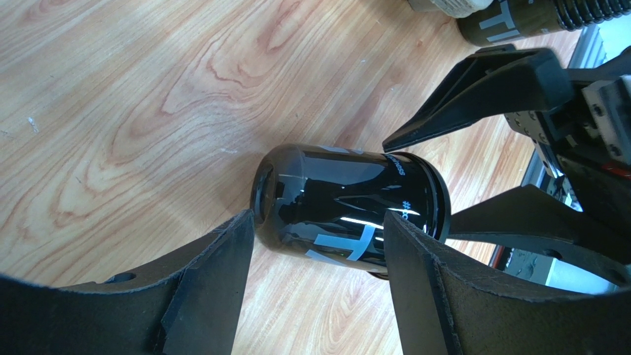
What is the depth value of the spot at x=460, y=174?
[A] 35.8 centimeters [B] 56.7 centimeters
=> A
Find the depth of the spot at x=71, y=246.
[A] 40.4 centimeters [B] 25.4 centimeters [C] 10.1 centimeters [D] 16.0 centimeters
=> D
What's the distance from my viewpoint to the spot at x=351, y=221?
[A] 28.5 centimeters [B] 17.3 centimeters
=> B
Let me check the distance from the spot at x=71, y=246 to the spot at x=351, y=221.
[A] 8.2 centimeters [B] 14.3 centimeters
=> B
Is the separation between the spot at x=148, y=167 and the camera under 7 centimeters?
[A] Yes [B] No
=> B
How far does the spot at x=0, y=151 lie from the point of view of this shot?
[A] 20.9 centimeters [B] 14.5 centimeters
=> B
